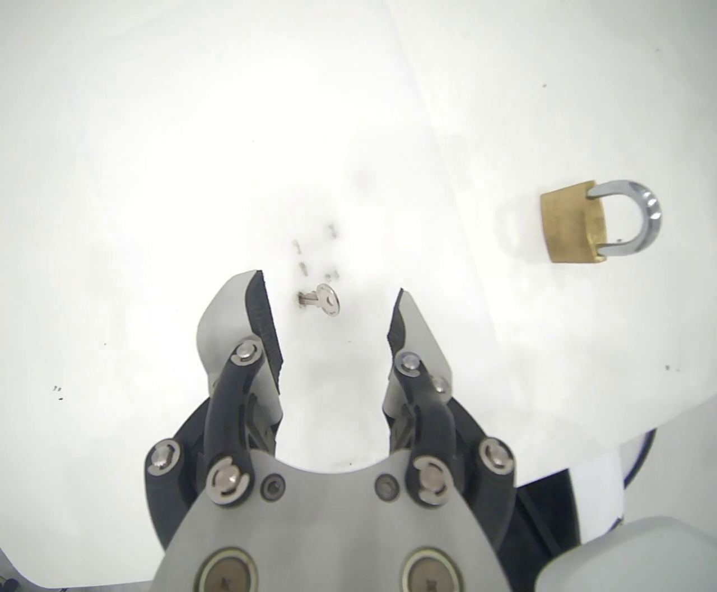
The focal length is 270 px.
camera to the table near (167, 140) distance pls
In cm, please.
I'd estimate 15.8 centimeters.
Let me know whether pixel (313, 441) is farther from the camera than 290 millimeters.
No.
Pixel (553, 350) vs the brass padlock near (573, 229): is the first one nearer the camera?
No.
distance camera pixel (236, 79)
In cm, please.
Maybe 15.4 centimeters.
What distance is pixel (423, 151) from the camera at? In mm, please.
About 161 millimeters from the camera.
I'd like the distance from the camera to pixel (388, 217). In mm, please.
It's 166 millimeters away.
